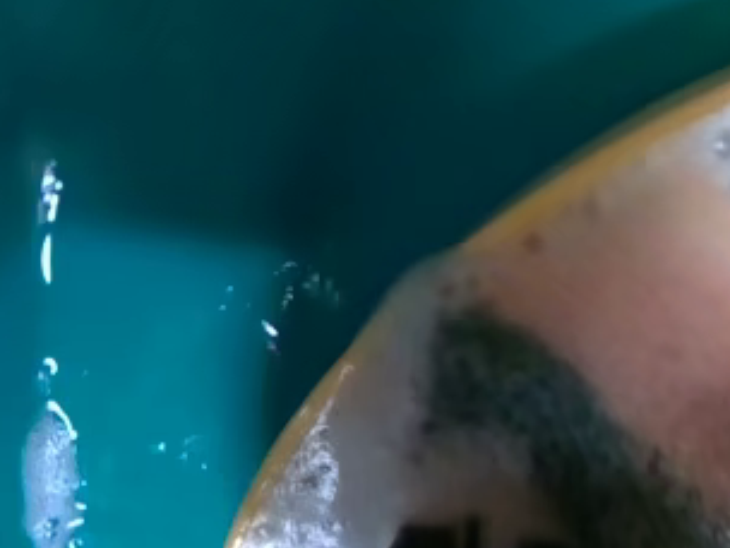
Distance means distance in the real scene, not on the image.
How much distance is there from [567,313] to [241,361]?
1.76 inches

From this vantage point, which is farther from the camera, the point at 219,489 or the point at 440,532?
the point at 219,489

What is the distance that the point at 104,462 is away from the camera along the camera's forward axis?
11.9 centimetres

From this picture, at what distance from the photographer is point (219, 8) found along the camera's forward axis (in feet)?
0.297

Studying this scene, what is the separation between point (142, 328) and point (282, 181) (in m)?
0.029

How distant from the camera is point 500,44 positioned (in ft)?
0.290

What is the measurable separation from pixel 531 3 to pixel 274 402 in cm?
6.3

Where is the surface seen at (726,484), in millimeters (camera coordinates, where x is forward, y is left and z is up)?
(99, -48, -28)

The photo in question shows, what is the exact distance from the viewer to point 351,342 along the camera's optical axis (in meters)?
0.104

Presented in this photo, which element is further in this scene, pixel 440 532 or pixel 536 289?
pixel 536 289

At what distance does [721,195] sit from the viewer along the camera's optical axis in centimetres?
9.2

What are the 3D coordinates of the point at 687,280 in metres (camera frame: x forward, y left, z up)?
(0.094, -0.041, -0.001)

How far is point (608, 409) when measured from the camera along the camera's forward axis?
97mm

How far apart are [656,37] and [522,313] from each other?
37mm

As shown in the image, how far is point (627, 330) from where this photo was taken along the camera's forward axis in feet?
0.314

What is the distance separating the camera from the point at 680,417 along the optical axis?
97 millimetres
